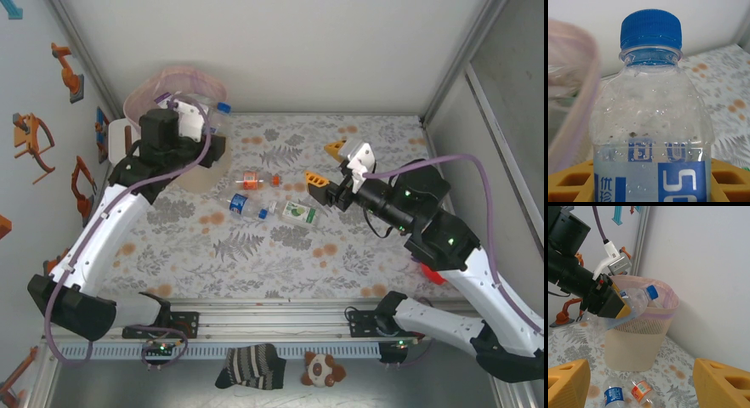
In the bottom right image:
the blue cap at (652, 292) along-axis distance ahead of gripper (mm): 280
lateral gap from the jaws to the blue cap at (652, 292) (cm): 2.5 right
